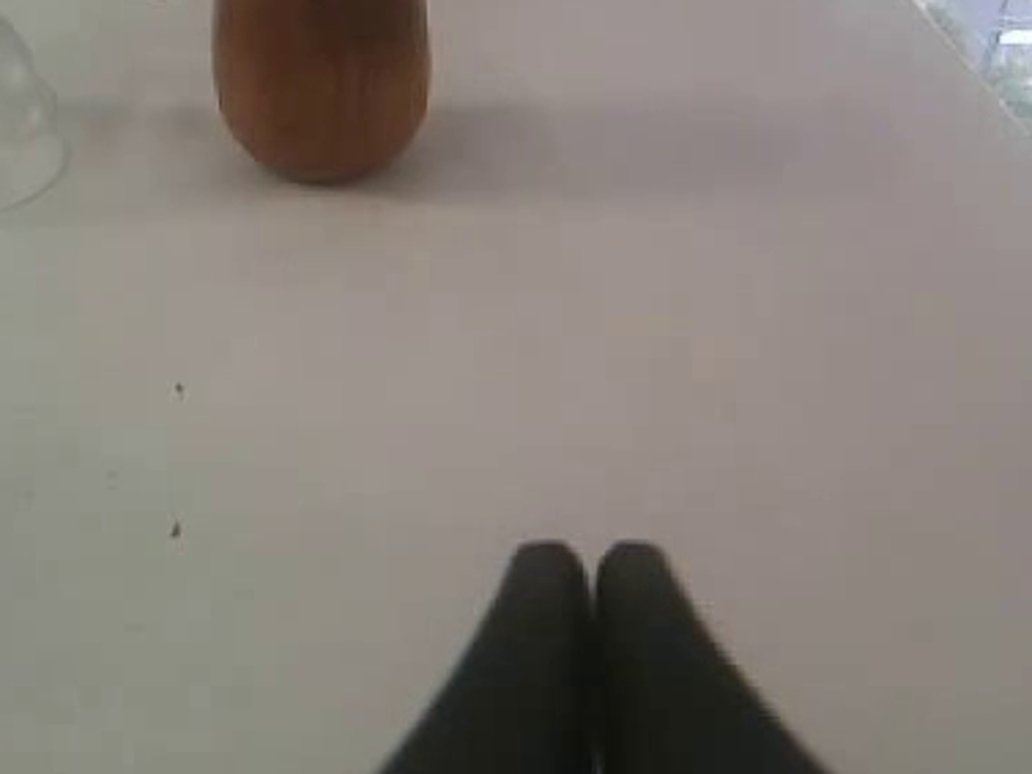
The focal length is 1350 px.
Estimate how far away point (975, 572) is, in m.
0.362
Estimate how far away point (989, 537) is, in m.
0.374
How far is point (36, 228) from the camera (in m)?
0.454
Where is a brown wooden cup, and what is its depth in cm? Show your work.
Position in the image: (321, 4)
Edges: (214, 49), (428, 49)
Size in pixels = 428 - 214 = 214 px
Real size: about 7.3 cm
Distance from the camera = focal length * real size / size in pixels = 1350 * 7.3 / 214 = 46.1 cm
